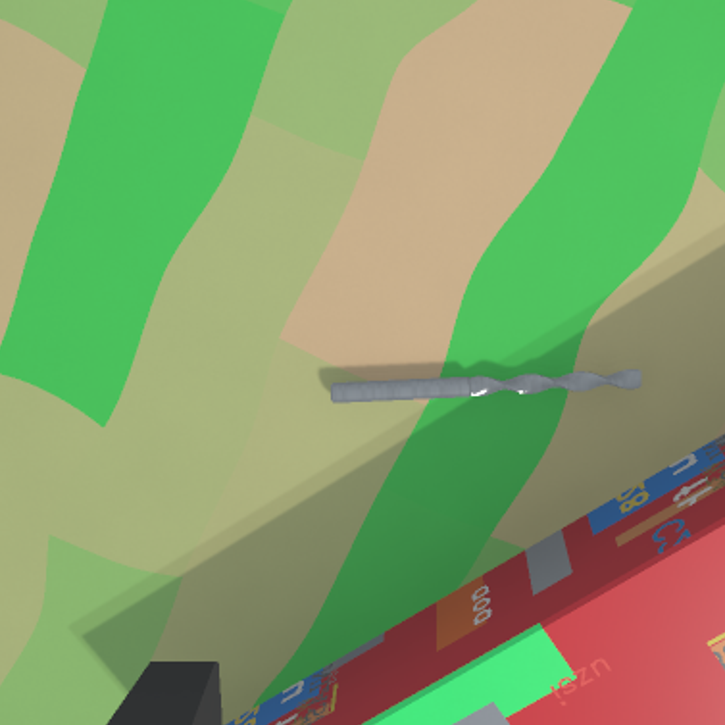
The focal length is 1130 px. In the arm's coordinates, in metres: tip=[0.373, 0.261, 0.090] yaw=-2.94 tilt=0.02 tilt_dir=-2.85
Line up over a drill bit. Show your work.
Drill bit: pixel (475, 385)
Where the gripper would land: (493, 382)
Error right in the picture ≈ -0.003 m
Error up in the picture ≈ 0.000 m
Picture right, in the arm's axes = (cos(yaw), sin(yaw)) = (cos(-2.94), sin(-2.94)) = (-0.980, -0.200)
Picture up, in the arm's axes = (-sin(yaw), cos(yaw)) = (0.200, -0.980)
Move = error right × picture right + error up × picture up = -0.003 × (-0.980, -0.200) + 0.000 × (0.200, -0.980) = (0.003, 0.001) m
Goal = tip + move = (0.373, 0.261) + (0.003, 0.001) = (0.376, 0.262) m
Distance to move = √(0.003² + 0.001²) = 0.003 m
Already lined up (within 0.02 m)? 0.003 < 0.02, so yes
